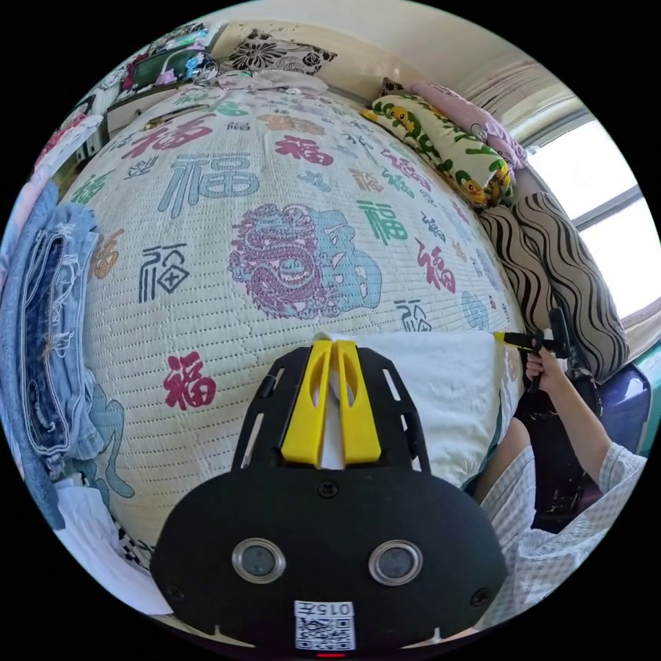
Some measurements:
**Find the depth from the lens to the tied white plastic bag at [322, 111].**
not in this picture

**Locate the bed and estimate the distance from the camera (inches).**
[227, 227], 5.7 inches

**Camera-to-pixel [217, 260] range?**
5.3 inches

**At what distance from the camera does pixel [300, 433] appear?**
2.6 inches

